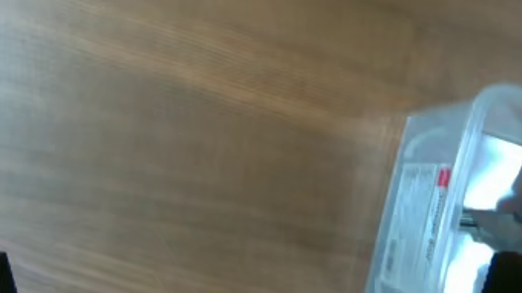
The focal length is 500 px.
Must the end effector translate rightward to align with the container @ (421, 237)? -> Yes.
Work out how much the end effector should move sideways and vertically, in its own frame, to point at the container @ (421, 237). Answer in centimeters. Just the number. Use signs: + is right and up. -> (10.0, -12.9)
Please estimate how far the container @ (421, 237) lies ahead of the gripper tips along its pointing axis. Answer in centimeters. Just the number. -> 15.6
